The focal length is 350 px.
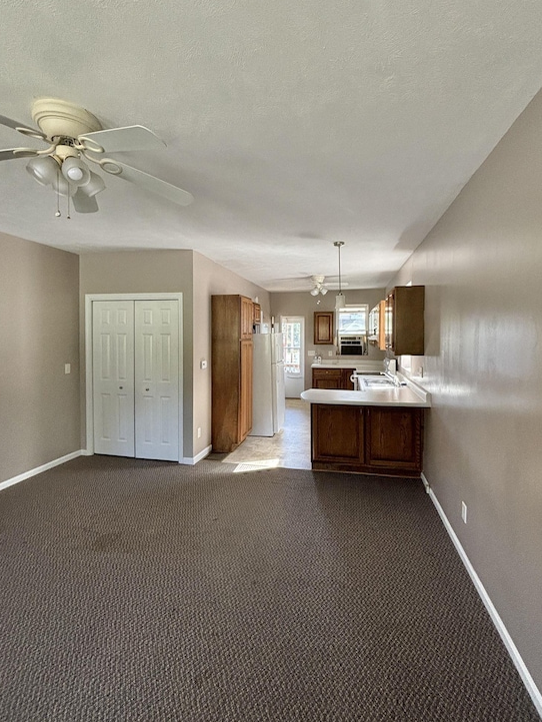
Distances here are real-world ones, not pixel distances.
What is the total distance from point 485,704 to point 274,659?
0.92 metres

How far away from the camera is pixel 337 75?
1332 millimetres

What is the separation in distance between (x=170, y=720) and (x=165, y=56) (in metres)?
2.60

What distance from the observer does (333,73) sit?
1.32 m

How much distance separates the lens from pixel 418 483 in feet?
12.3

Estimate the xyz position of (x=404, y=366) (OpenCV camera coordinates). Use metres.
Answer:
(2.05, 0.08, 5.31)

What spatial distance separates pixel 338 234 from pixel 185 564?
3.21 m

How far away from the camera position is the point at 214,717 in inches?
59.9

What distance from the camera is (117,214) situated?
2960 mm

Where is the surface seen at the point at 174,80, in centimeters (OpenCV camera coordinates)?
(-39, -113, 137)

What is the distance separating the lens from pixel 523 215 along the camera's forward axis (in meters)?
1.54

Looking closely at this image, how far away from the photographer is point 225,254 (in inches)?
175

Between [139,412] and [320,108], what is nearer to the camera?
[320,108]

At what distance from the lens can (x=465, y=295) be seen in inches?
92.1

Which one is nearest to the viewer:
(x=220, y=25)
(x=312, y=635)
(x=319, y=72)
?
(x=220, y=25)

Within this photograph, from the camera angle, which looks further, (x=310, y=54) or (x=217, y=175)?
(x=217, y=175)

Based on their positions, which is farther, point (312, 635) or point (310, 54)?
point (312, 635)

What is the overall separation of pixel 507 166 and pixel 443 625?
245cm

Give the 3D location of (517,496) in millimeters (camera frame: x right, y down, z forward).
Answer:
(1150, 630, 1634)

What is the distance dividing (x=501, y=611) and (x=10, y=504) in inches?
155

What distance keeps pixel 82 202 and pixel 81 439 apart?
3695mm

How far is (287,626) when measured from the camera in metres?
1.96

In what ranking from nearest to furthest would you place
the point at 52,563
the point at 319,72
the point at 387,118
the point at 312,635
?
1. the point at 319,72
2. the point at 387,118
3. the point at 312,635
4. the point at 52,563
